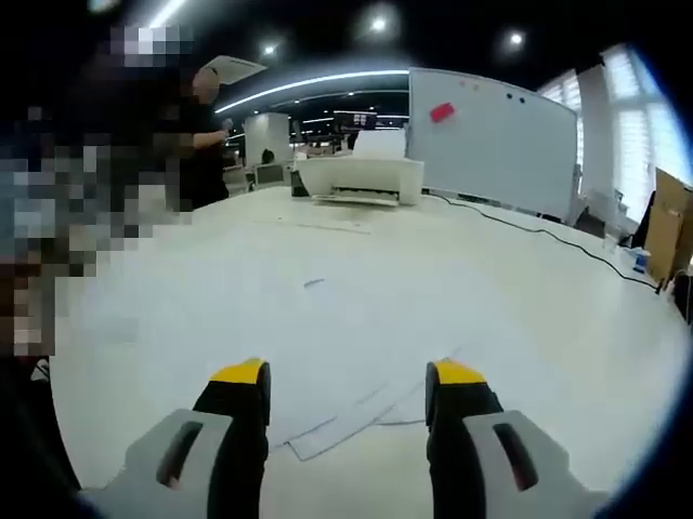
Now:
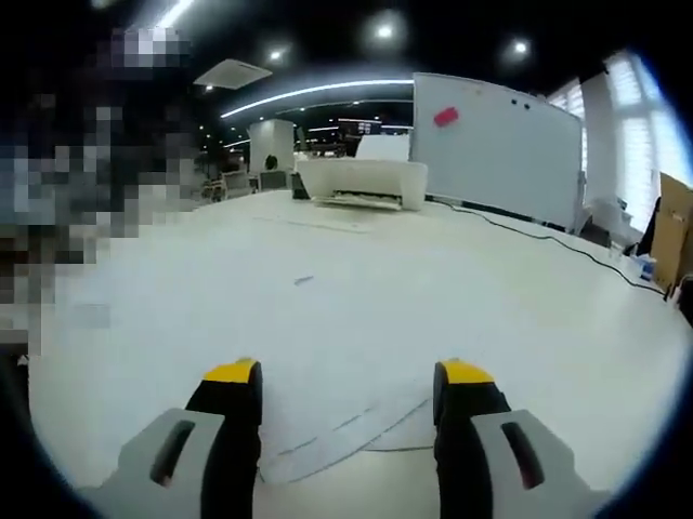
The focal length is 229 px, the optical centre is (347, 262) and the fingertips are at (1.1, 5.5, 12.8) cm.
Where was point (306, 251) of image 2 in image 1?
[311, 254]
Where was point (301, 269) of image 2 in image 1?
[305, 271]
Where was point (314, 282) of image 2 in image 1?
[319, 284]
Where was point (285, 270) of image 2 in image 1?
[289, 273]
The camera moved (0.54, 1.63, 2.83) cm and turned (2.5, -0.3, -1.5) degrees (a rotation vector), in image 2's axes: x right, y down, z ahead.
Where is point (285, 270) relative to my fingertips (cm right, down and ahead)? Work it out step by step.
In image 1: (289, 273)
Lens distortion: too large to triangulate
Depth ≈ 26.4 cm
Right of the camera ≈ -7.4 cm
Down from the camera ≈ 1.0 cm
From the fingertips = (right, down, depth) − fingertips = (-7.4, 1.0, 26.4) − (1.1, 5.5, 12.8) = (-8.5, -4.5, 13.6) cm
Is that point where the fingertips would close? no
